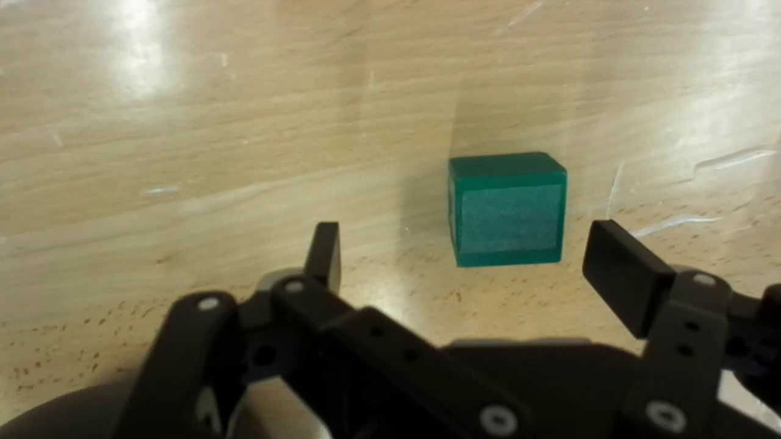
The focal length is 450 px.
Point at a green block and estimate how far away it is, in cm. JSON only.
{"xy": [508, 188], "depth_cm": 14.9}
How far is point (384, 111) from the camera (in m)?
0.173
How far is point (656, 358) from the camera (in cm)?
8.2
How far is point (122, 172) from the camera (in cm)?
18.5
